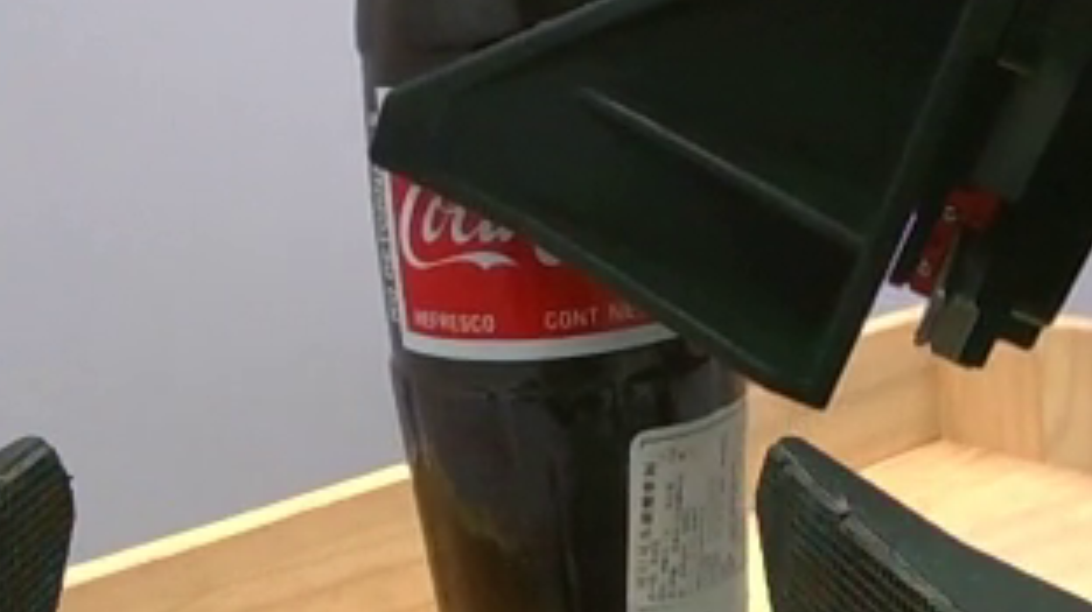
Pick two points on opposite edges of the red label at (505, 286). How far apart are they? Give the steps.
Physical size ≈ 2.1 cm
Edge pixels: (471, 359), (527, 242)
Apparent size = √((527 - 471)² + (359 - 242)²) = 130 px
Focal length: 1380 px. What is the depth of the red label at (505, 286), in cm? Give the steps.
Depth = focal length × physical size / apparent size = 1380 × 2.1 / 130 = 22.3 cm
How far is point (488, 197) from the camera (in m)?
0.21
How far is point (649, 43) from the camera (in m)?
0.19
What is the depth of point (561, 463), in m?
0.22
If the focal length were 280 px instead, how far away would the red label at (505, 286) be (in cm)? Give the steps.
Depth = focal length × physical size / apparent size = 280 × 2.1 / 130 = 4.5 cm
